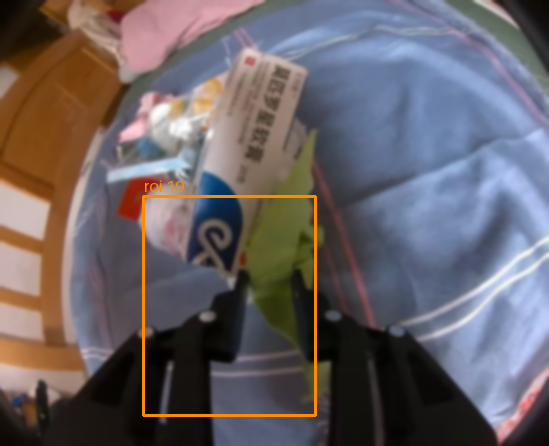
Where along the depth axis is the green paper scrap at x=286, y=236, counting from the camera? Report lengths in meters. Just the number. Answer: 0.110
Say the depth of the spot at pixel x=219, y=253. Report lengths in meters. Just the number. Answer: 0.112
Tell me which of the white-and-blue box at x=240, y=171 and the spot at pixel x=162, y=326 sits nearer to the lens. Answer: white-and-blue box at x=240, y=171
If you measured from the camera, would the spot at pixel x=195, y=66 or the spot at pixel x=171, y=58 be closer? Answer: spot at pixel x=195, y=66
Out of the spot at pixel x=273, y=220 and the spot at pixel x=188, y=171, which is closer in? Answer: spot at pixel x=273, y=220
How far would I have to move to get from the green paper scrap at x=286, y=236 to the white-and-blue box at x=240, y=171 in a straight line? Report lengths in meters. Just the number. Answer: 0.042
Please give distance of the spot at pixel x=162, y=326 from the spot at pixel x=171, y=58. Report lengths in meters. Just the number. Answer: 0.678
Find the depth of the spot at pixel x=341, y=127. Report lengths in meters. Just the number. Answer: 0.153
